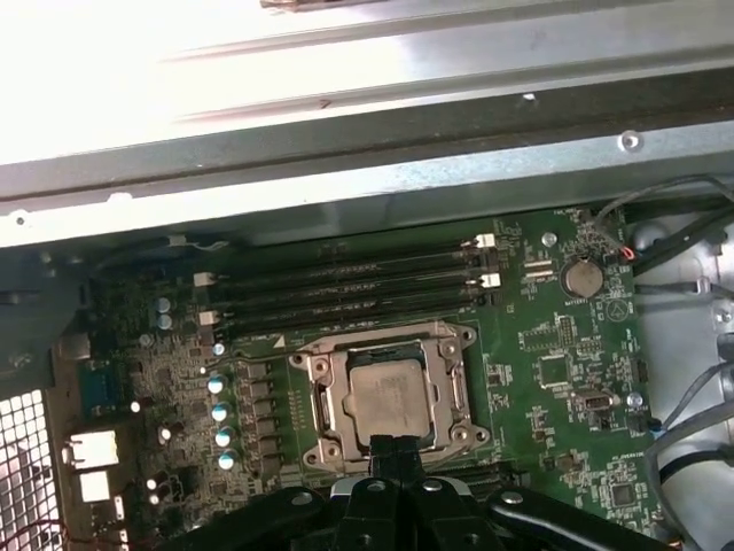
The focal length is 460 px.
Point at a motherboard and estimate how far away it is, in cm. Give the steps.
Position in the image: (477, 338)
Edge pixels: (85, 411), (645, 366)
Size in pixels = sqrt((645 - 85)^2 + (411 - 366)^2) = 562 px
Physical size: about 30.3 cm
Distance from the camera = focal length * physical size / size in pixels = 460 * 30.3 / 562 = 24.8 cm
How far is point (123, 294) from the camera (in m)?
0.250
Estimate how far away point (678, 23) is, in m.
0.271
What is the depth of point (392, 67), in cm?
27.5
